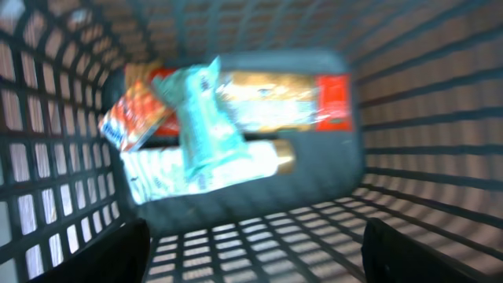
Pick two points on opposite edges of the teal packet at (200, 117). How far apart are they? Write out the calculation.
Real size: about 12.6 cm
Edges: (184, 68), (216, 166)
Size in the image = sqrt((216 - 184)^2 + (166 - 68)^2) = 103 px
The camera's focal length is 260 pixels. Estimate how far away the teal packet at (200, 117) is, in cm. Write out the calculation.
Distance = focal length * real size / size in the image = 260 * 12.6 / 103 = 31.8 cm
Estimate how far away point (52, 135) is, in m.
0.218
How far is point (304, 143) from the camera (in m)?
0.394
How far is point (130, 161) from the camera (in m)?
0.310
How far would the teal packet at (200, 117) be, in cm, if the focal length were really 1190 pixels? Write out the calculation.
Distance = focal length * real size / size in the image = 1190 * 12.6 / 103 = 145.6 cm
